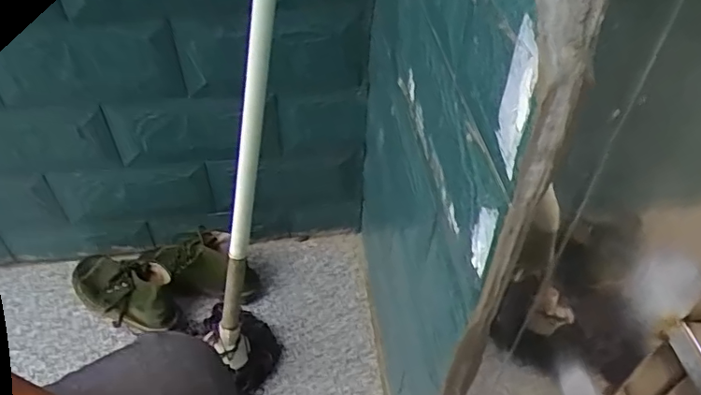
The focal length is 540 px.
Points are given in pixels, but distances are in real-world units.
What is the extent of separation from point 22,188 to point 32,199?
29 millimetres

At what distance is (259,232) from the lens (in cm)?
113.2

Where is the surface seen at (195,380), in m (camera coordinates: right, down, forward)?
(-0.130, 0.153, 0.450)

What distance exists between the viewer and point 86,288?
104.1cm

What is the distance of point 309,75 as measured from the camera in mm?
856

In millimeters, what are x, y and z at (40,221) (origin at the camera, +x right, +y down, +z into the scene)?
(-601, 46, 1040)

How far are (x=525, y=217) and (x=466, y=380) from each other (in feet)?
0.788

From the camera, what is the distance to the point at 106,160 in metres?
0.940

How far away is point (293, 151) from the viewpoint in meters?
0.998

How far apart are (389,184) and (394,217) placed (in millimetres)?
79

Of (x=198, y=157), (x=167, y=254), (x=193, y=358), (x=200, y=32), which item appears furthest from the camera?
(x=167, y=254)

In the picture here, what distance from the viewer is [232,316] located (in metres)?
0.854

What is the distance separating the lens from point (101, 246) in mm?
1100

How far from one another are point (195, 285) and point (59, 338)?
276mm

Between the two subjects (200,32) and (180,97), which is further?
(180,97)

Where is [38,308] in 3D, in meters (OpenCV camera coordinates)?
(-0.613, 0.218, 1.054)

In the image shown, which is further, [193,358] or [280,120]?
[280,120]

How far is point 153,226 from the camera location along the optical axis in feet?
3.519

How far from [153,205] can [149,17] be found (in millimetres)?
403

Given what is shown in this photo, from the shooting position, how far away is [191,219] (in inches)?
41.85

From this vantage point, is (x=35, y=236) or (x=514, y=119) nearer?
(x=514, y=119)

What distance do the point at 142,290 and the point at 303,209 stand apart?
1.126 ft

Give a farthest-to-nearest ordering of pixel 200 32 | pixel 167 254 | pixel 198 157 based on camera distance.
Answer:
pixel 167 254 > pixel 198 157 > pixel 200 32
